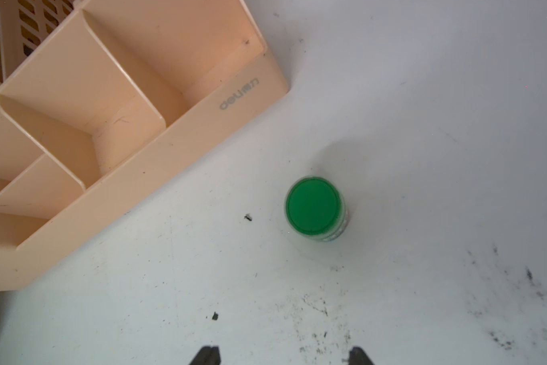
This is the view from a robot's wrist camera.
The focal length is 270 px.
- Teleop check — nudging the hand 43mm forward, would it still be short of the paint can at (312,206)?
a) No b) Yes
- b) Yes
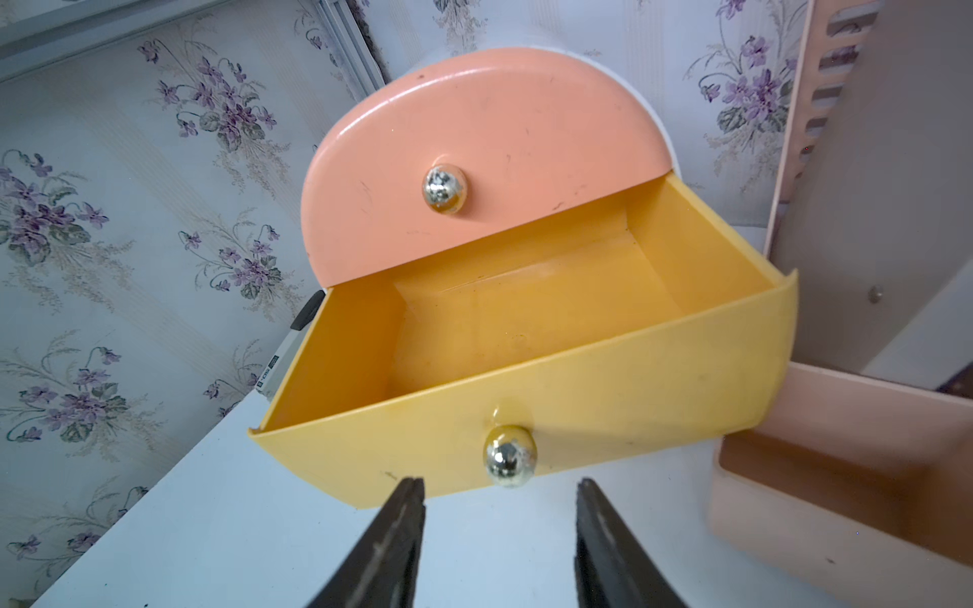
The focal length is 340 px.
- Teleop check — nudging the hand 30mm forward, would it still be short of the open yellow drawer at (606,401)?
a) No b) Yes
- b) Yes
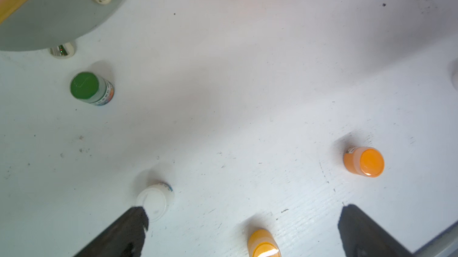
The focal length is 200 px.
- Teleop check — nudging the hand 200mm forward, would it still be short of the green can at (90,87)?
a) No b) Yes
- a) No
